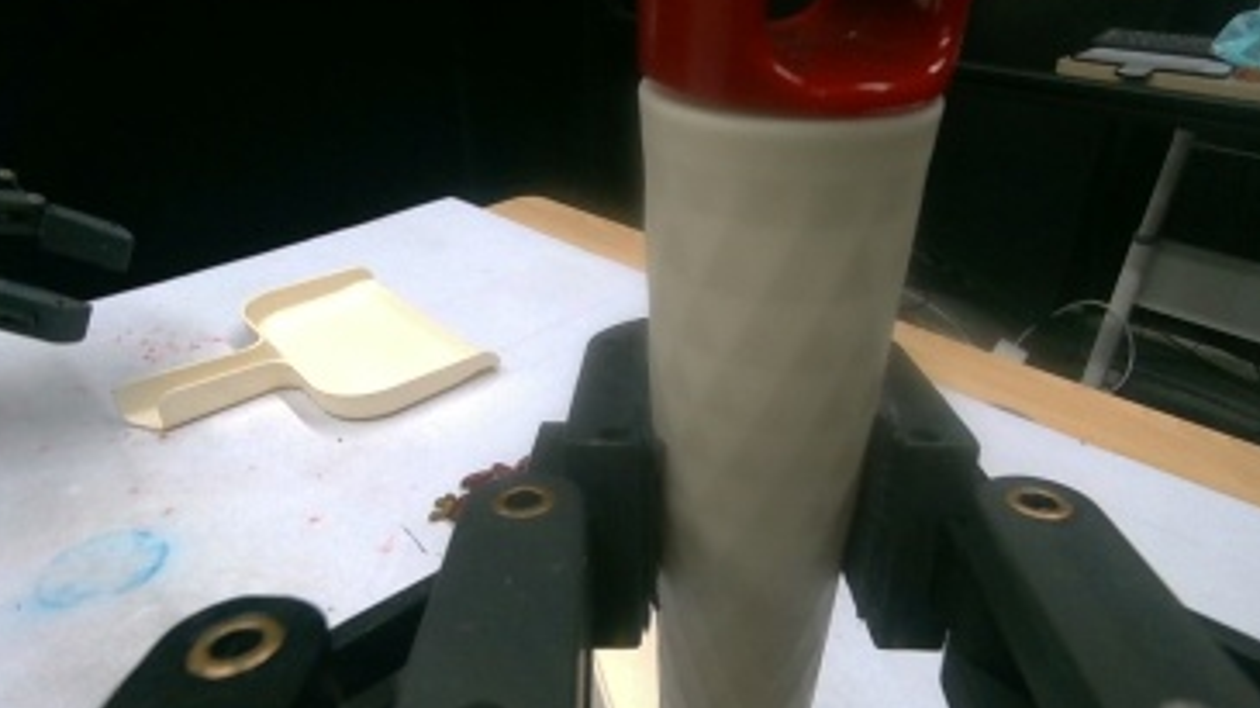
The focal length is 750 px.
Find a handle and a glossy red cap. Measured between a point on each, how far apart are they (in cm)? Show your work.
Handle: at (205, 388), depth ≈ 42.3 cm
Glossy red cap: at (850, 60), depth ≈ 5.8 cm
Offset in the image plane ≈ 28.3 cm
Depth offset = 42.3 - 5.8 = 36.5 cm
Distance = √(offset in the image plane² + depth offset²) = √(28.3² + 36.5²) = 46.2 cm
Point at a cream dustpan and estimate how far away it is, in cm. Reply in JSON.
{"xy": [350, 347], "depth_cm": 49.1}
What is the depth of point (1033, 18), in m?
1.636
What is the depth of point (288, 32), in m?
1.093
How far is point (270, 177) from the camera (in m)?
1.139
